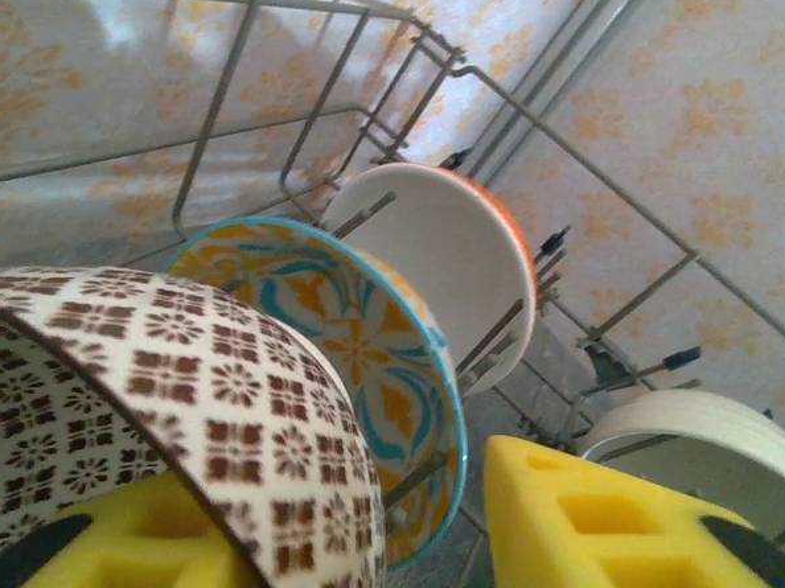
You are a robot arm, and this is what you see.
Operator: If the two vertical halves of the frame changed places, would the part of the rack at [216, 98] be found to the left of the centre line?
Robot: no
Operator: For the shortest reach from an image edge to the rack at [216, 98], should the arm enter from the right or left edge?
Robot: left
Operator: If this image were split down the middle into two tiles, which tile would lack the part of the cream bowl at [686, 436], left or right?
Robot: left
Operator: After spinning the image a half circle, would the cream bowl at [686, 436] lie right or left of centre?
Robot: left
